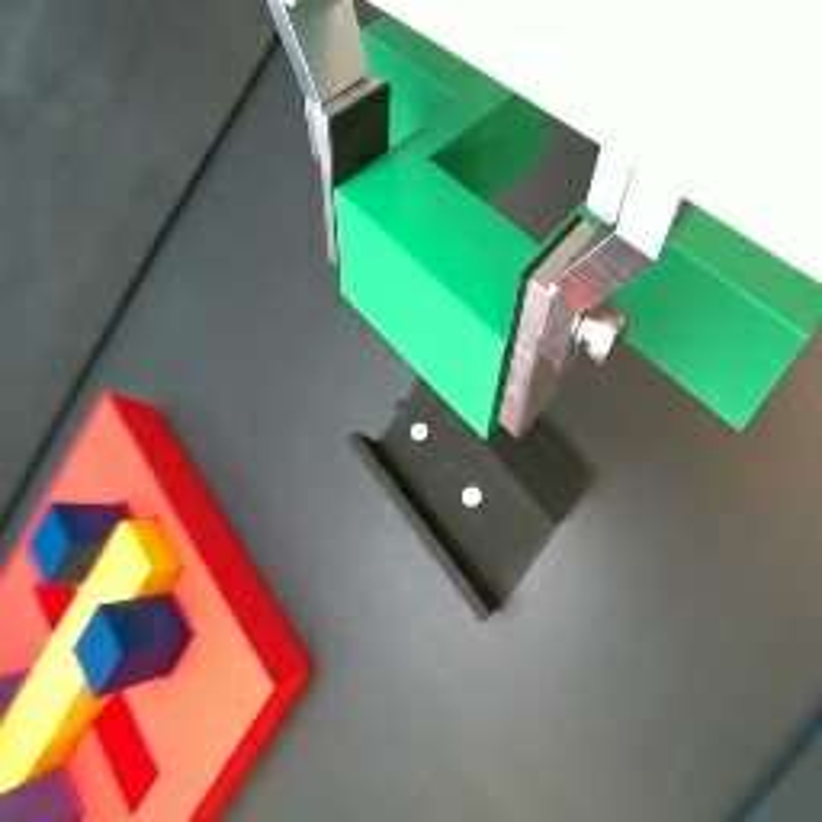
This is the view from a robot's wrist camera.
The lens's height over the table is 344 mm.
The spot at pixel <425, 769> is 0 mm above the table.
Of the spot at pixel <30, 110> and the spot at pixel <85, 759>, the spot at pixel <30, 110> is higher.
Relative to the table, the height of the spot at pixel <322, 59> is 237 mm.
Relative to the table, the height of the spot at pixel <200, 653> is 54 mm.
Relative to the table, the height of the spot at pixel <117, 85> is 67 mm.
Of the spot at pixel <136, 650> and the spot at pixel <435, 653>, the spot at pixel <435, 653> is lower.
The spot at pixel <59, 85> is 91 mm above the table.
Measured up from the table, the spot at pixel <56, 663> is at 82 mm.
